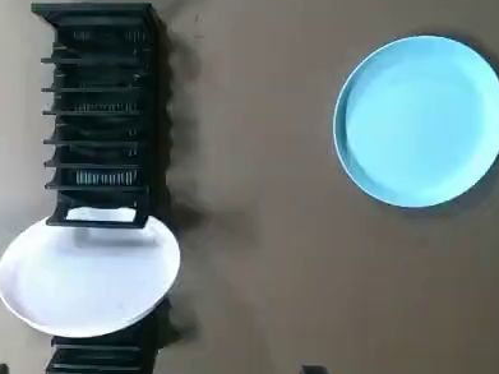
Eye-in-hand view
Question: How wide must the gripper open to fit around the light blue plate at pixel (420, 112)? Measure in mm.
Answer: 186

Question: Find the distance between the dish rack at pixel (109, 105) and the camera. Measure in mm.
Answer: 536

